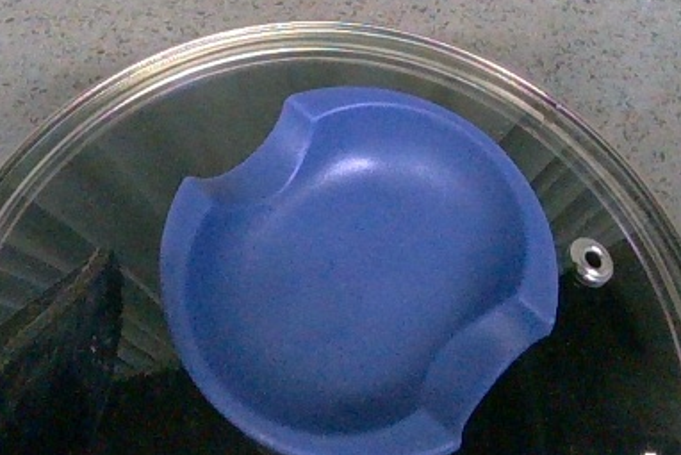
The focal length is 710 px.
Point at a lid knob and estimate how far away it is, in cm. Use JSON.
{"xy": [355, 270], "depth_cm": 10.7}
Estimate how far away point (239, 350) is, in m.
0.100
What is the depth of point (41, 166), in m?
0.161
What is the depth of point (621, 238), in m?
0.159
